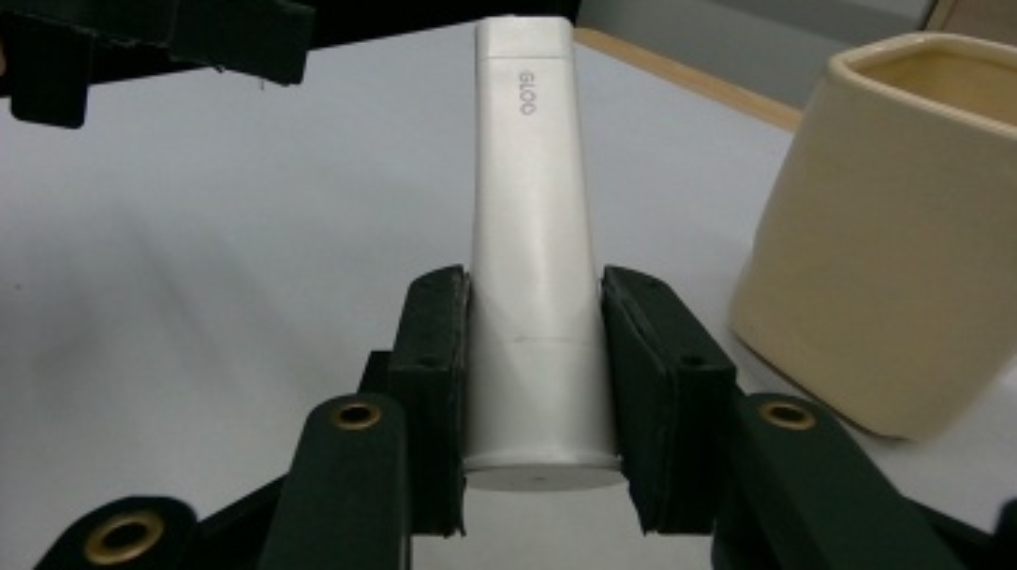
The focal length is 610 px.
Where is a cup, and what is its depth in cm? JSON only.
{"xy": [908, 276], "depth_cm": 17.1}
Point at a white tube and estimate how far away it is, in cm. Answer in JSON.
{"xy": [540, 436], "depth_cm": 7.3}
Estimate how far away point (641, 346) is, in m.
0.07
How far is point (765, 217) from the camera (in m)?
0.21
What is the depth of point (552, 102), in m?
0.10
